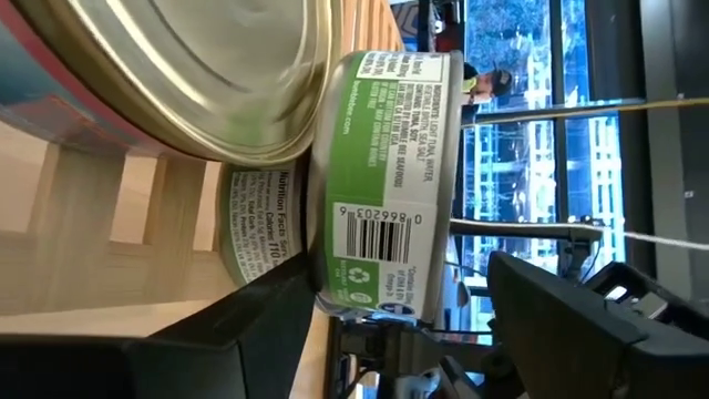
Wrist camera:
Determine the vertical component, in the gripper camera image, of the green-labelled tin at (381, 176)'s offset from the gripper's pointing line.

up: 32mm

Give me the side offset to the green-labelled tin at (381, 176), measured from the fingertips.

left: 4mm

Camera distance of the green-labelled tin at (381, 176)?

87mm

